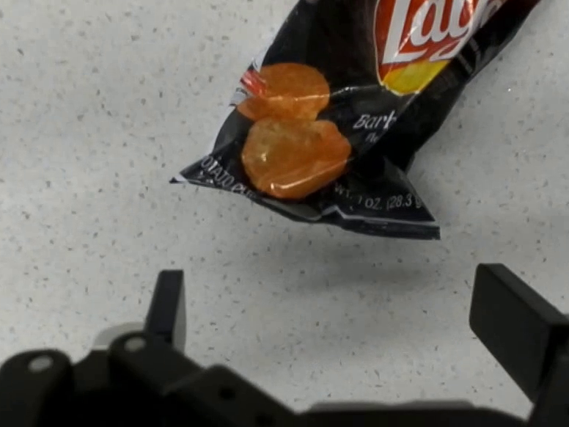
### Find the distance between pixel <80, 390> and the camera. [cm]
10.5 centimeters

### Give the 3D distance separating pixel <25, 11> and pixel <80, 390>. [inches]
7.3 inches

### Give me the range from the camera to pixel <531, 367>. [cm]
13.5 centimeters

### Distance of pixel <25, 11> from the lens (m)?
0.224 meters

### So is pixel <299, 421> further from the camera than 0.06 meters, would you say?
yep

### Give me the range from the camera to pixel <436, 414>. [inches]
3.7 inches

